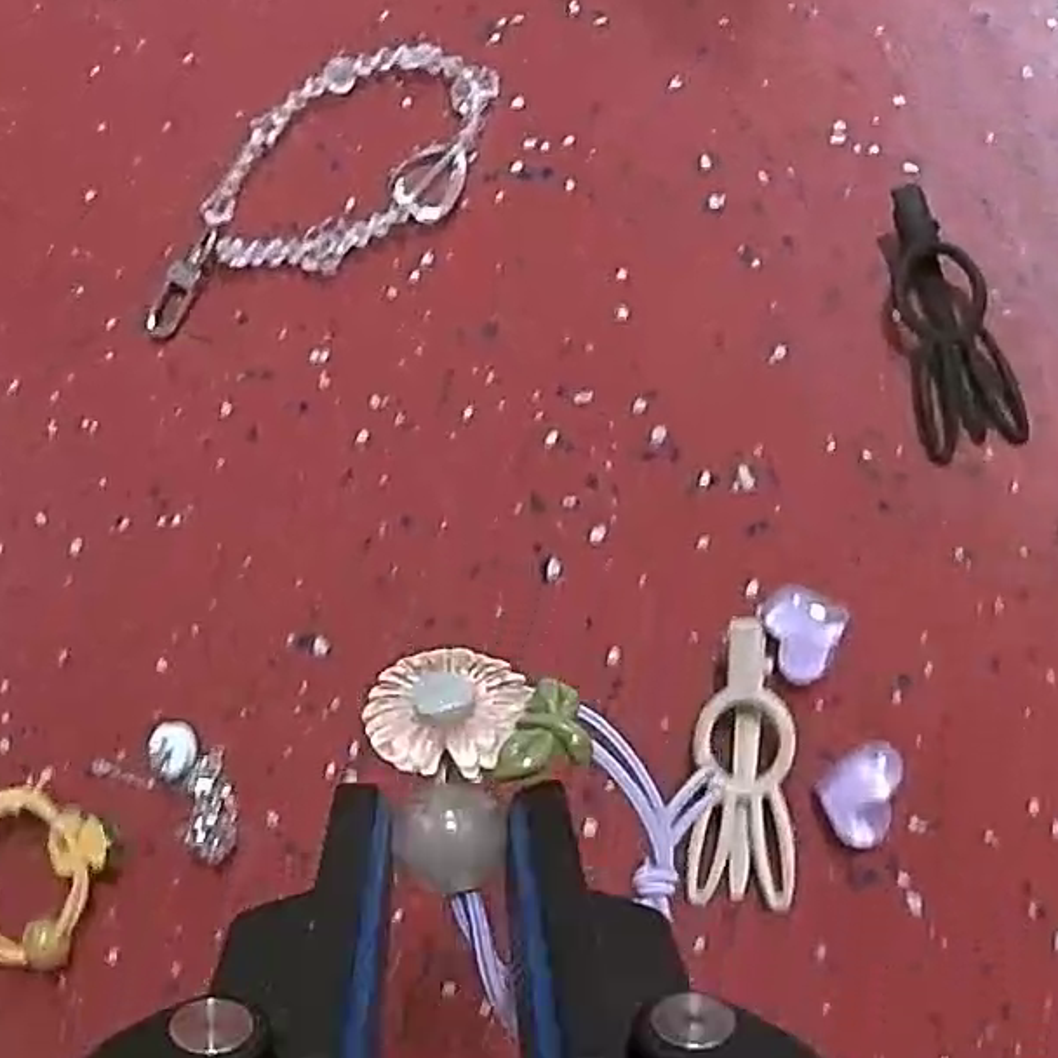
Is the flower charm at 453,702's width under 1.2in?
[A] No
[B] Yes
[B] Yes
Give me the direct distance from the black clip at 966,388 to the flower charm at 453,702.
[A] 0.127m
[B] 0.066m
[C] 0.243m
[A] 0.127m
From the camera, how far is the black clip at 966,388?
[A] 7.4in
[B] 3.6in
[A] 7.4in
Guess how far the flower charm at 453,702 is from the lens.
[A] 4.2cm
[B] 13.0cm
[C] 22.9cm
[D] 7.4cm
[B] 13.0cm
